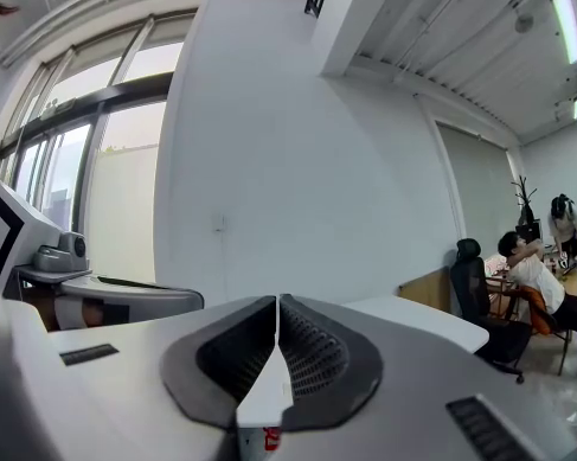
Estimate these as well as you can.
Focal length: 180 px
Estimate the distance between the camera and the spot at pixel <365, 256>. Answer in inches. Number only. 41.2
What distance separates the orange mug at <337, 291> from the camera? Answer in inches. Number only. not visible
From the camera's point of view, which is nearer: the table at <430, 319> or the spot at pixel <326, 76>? table at <430, 319>
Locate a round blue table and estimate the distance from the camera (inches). round blue table not found
